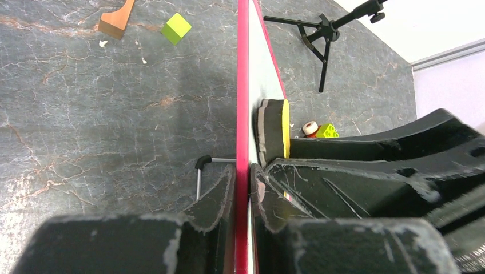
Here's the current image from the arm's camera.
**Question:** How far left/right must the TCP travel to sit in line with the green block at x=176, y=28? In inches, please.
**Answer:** I'd say 3.4 inches to the left.

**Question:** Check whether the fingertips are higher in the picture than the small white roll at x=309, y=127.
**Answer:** No.

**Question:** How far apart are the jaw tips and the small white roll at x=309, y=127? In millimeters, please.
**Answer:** My estimate: 325 millimeters.

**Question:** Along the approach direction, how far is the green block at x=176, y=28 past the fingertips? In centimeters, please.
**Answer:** The green block at x=176, y=28: 22.9 centimeters.

